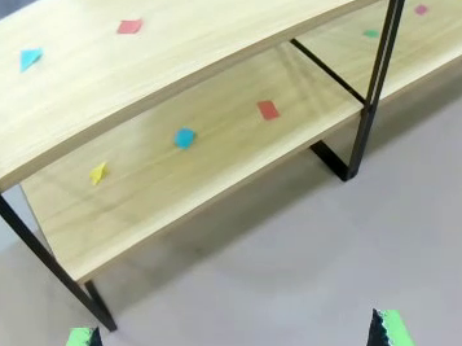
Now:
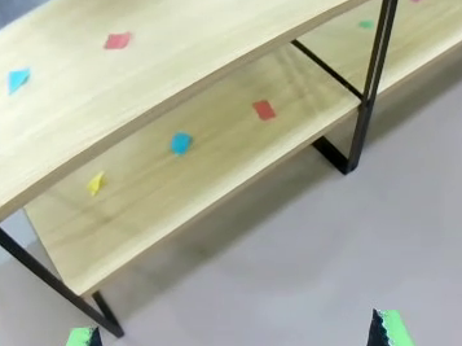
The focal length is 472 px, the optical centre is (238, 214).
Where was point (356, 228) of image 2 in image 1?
[354, 234]
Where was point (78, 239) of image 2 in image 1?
[77, 225]
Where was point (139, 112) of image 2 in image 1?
[148, 91]
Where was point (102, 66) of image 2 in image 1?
[115, 49]
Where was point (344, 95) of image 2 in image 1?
[347, 99]
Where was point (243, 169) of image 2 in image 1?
[246, 164]
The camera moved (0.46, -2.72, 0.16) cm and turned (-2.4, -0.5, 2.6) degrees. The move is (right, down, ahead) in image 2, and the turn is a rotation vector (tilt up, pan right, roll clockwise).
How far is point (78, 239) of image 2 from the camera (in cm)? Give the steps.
Match in image 1: (77, 225)
Lens distortion: too large to triangulate
Estimated depth ~ 48.4 cm
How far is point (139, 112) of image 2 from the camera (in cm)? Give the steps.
Match in image 1: (148, 91)
Lens distortion: small
Without the rotation = (148, 91) rotated by (2.4, 0.5, -2.6) degrees = (145, 74)
Shift in y = 74 - 112 = -38 px
Pixels from centre = 74 - 214 = -140 px
Depth = (focal length * move down - pixels from centre * move ahead) / shift = (472 * (-2.72) - (-140) * 0.16) / (-38) = (-1283.84 - (-22.4)) / (-38) = -1261.44 / (-38) = 33.2 cm
